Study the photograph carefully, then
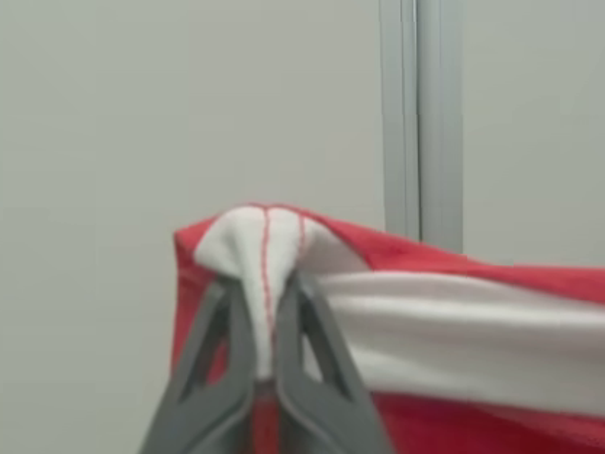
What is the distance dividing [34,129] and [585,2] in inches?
18.43

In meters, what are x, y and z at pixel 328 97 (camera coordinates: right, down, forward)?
(0.022, -0.107, 0.591)

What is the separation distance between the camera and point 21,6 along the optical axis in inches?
21.62

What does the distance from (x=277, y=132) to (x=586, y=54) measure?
0.894 feet

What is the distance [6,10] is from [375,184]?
325 millimetres

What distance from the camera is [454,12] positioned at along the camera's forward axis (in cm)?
59.5

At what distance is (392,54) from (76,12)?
258 millimetres

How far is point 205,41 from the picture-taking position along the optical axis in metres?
0.573

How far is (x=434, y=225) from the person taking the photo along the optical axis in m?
0.605

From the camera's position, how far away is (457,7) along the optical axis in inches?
23.44

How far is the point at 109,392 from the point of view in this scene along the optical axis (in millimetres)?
562

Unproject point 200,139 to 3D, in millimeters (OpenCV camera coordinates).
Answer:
(-82, -70, 573)

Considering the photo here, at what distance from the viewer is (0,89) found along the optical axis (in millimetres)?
547

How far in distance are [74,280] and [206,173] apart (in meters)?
0.136

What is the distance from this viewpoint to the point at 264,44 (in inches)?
22.90

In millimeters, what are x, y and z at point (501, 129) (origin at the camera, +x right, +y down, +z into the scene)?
(168, -82, 607)

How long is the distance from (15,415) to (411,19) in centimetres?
45.9

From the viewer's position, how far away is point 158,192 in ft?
1.861
